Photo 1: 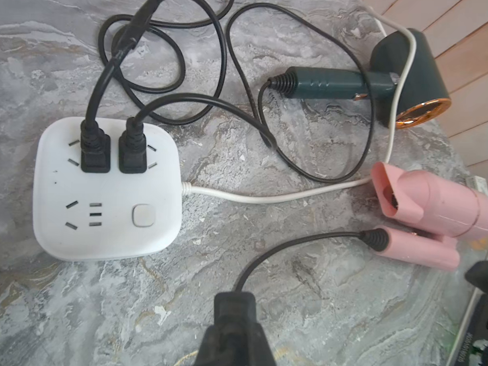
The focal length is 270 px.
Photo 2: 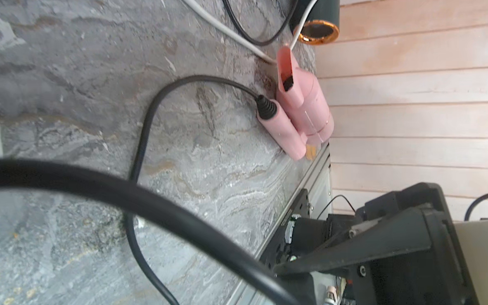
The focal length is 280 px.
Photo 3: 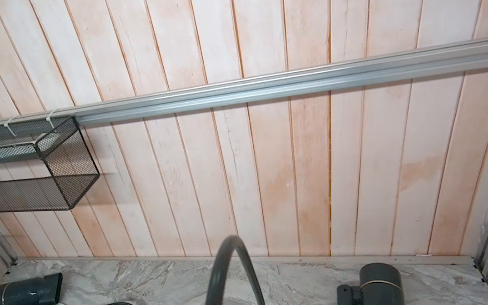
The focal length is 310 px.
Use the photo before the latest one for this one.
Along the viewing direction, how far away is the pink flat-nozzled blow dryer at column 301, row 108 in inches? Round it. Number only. 15
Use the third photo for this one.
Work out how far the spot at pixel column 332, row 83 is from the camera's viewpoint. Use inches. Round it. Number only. 20
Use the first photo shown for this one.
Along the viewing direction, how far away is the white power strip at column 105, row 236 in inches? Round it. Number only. 7
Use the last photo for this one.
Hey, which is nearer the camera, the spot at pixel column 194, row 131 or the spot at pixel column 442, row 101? spot at pixel column 442, row 101
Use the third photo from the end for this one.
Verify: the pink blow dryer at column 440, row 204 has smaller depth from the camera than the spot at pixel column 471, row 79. yep
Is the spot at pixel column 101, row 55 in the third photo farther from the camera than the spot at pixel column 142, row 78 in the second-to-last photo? yep
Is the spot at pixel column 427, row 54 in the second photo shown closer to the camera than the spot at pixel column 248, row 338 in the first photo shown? nope
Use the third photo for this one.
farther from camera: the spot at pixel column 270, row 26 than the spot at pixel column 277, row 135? nope
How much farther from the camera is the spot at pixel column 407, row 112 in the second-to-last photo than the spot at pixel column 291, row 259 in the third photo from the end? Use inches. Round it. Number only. 12
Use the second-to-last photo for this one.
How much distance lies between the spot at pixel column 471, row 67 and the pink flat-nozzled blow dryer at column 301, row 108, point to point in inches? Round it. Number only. 16
